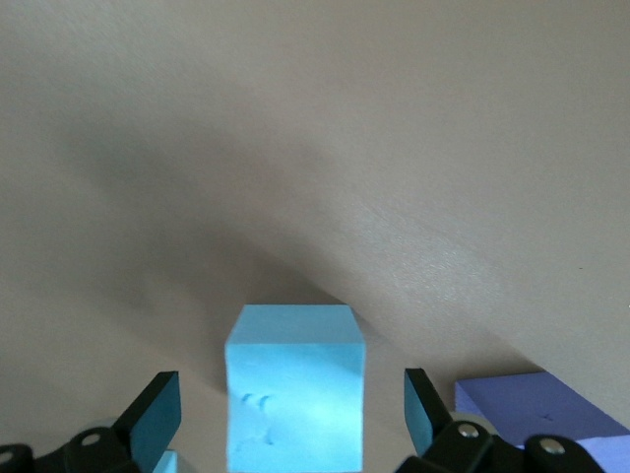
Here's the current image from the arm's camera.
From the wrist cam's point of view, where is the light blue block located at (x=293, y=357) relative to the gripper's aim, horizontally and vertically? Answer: right 0.0 inches, up 0.4 inches
